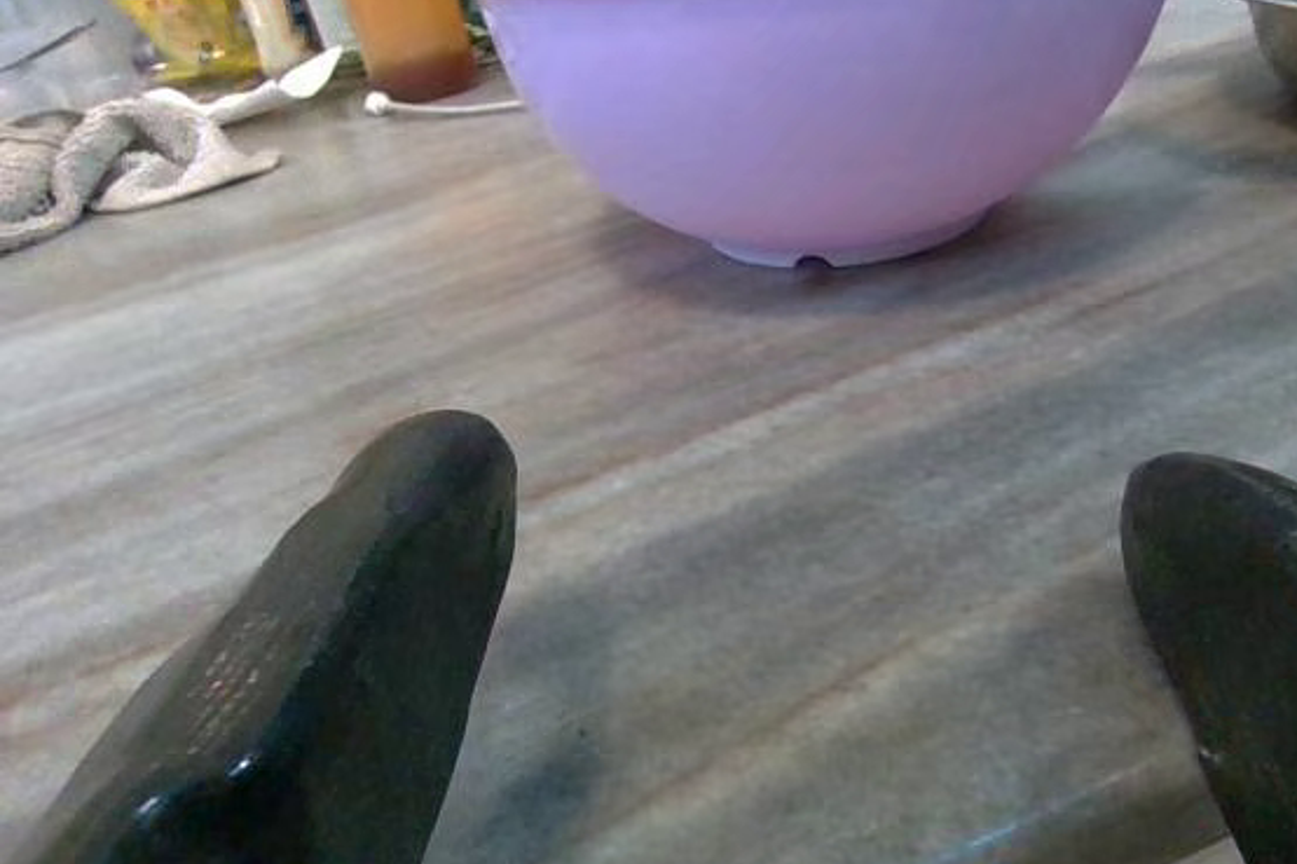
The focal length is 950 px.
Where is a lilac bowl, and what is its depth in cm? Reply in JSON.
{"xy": [829, 76], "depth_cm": 14.7}
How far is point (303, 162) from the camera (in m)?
0.376
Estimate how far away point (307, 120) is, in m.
0.447
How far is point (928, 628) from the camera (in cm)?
10.3
